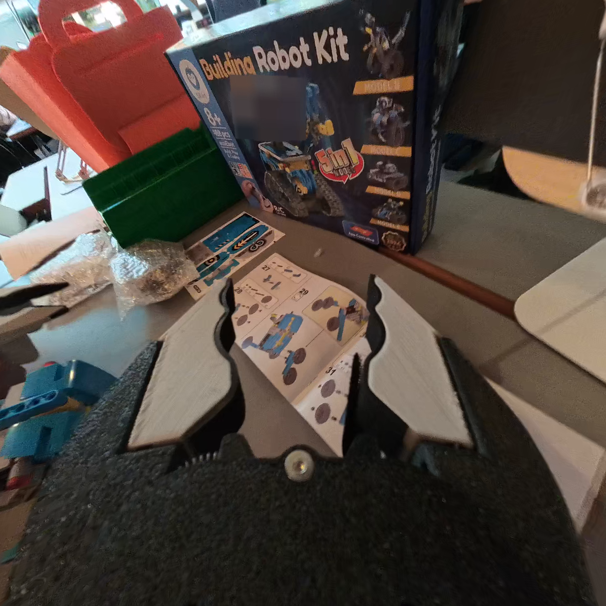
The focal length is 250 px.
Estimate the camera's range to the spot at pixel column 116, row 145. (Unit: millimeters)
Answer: 502 millimeters.
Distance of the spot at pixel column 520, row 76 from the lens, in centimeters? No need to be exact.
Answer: 15 centimeters.
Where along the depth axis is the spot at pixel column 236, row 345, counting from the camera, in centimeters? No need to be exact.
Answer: 29 centimeters.
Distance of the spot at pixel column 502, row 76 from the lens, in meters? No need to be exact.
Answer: 0.16 meters.
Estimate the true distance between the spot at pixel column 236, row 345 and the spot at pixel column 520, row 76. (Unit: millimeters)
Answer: 311 millimeters.
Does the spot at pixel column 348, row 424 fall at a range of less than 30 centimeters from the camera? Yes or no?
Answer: Yes.
